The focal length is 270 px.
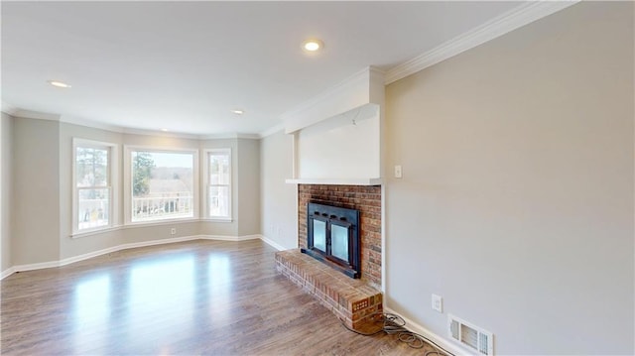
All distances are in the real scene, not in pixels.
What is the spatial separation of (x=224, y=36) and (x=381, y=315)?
2.72 meters

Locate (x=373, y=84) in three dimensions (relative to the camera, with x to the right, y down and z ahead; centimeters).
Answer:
(52, -87, 249)

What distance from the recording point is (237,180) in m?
5.80

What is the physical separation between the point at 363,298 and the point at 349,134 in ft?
5.69

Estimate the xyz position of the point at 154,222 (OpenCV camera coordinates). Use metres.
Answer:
(-3.34, 0.91, 5.46)

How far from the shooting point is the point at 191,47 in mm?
1990

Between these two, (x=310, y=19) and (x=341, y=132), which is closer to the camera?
(x=310, y=19)

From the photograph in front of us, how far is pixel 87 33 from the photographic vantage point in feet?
5.89

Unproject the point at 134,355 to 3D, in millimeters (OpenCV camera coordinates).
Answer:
(-1420, 1377, 2068)

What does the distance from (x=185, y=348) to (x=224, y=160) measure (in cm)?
434

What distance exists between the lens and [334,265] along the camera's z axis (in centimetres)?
329

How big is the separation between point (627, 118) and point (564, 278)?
2.94 feet

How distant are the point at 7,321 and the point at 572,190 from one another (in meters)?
4.67

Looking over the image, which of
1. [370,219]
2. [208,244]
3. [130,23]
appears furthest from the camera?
[208,244]

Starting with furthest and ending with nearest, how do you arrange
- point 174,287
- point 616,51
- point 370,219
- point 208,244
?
point 208,244
point 174,287
point 370,219
point 616,51

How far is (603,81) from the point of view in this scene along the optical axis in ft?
4.53

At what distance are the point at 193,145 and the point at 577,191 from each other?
6.09m

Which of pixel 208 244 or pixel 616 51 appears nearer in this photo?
pixel 616 51

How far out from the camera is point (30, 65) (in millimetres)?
2309

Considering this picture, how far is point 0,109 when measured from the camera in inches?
137

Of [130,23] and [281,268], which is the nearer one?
[130,23]

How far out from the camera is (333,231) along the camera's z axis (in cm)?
338

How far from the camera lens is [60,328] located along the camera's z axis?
7.94 ft
